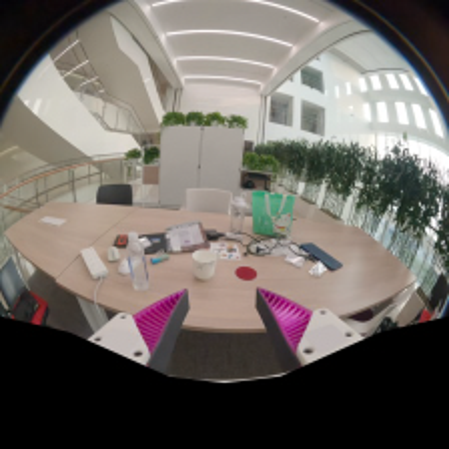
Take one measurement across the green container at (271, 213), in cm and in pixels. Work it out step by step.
Actual size ≈ 23.5 cm
Opposite edges: (253, 213), (291, 213)
Size in the image = 291 - 253 = 38 px
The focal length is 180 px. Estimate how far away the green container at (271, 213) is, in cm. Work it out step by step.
Distance = focal length · actual size / size in the image = 180 · 23.5 / 38 = 111.3 cm
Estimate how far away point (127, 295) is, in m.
0.491
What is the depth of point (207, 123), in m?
2.970
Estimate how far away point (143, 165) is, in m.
3.176
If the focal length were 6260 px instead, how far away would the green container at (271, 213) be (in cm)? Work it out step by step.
Distance = focal length · actual size / size in the image = 6260 · 23.5 / 38 = 3871.3 cm
